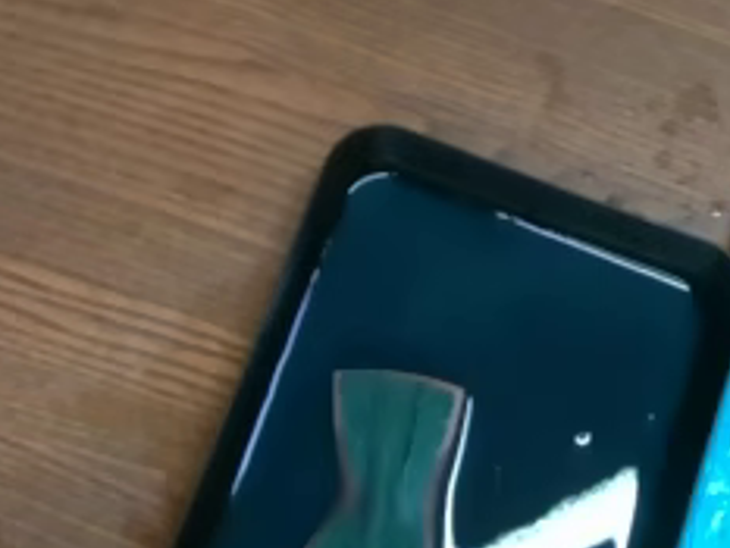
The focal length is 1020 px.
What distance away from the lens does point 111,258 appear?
17.97 inches

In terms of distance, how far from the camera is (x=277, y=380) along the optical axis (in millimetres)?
437

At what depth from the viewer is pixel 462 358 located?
0.438 meters

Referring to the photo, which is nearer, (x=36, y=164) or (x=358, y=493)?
(x=358, y=493)

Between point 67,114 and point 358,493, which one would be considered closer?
point 358,493

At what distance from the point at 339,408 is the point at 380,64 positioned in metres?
0.161

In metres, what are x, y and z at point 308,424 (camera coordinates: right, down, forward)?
(-0.022, 0.063, 0.432)

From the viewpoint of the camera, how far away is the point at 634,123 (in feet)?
1.547

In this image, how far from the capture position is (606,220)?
0.440m

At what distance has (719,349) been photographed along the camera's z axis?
0.429m

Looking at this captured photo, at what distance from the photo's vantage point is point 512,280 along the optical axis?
0.447 m

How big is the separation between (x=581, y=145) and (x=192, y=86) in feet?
0.582

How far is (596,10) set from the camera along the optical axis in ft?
1.598

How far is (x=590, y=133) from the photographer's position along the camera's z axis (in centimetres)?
47.0

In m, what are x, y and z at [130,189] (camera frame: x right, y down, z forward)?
(-0.099, -0.036, 0.464)

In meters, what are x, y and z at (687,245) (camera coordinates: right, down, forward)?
(0.141, -0.013, 0.432)

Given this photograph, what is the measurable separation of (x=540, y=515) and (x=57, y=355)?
0.696 feet

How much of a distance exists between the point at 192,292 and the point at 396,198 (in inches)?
3.79

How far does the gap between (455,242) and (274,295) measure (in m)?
0.082

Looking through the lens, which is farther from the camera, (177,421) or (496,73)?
(496,73)

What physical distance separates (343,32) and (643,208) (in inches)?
6.33
